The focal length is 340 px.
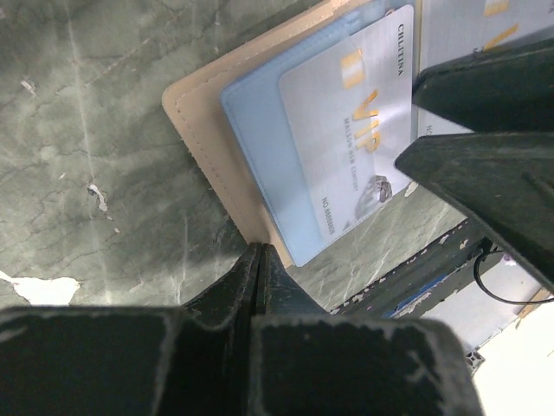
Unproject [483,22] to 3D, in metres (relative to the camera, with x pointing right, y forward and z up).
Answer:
(0.076, 0.123, 0.068)

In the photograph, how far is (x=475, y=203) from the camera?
11.0 centimetres

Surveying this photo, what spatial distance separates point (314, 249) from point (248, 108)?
0.08 m

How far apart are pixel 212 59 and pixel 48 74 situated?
4.1 cm

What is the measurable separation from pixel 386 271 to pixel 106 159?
0.20 m

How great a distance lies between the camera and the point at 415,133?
150 millimetres

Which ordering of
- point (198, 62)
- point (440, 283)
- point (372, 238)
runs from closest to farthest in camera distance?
point (198, 62) < point (372, 238) < point (440, 283)

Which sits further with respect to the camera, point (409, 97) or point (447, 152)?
point (409, 97)

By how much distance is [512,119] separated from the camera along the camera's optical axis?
0.415 ft

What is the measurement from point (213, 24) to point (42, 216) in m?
0.07

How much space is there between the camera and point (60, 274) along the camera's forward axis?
112 mm

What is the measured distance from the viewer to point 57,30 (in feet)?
0.25

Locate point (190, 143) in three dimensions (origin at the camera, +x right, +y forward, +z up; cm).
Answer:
(-2.6, 10.3, 2.0)

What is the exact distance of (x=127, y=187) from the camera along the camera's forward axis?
0.349 ft

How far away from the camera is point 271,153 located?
0.12m

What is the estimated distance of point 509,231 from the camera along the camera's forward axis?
0.365ft

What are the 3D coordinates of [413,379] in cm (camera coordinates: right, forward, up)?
(1.2, 3.0, -1.5)

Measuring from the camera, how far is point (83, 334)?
0.03 meters

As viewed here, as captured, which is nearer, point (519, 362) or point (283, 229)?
point (283, 229)

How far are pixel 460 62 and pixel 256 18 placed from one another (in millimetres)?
77

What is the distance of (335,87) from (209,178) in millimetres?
53

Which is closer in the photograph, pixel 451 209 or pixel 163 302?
pixel 163 302

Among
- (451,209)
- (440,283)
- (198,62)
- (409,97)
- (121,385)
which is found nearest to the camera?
(121,385)
